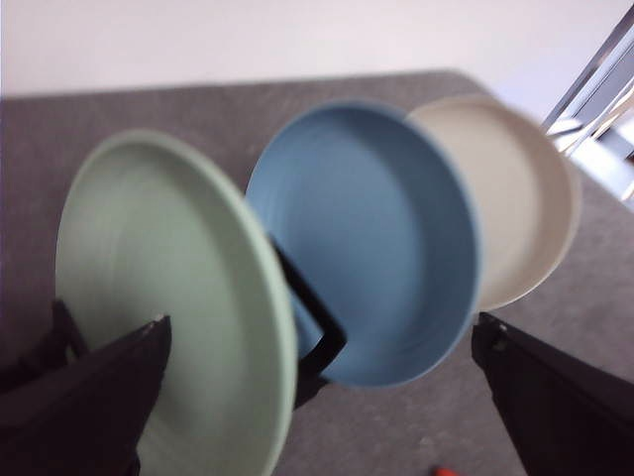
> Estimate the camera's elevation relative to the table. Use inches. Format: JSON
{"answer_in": 13.0}
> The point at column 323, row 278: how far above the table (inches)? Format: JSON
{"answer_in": 2.7}
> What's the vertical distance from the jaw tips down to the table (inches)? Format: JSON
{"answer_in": 8.6}
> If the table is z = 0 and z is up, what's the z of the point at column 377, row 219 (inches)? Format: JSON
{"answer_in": 5.0}
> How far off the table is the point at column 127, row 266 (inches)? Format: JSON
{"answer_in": 4.2}
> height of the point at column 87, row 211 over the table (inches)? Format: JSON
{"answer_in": 4.6}
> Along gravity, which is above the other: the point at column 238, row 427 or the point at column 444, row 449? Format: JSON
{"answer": "point at column 238, row 427"}
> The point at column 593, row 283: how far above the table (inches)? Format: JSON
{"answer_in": 0.0}
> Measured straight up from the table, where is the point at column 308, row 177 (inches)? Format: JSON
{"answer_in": 4.4}
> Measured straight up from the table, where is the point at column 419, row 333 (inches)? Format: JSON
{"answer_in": 4.2}
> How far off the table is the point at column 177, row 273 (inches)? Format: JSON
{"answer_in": 5.2}
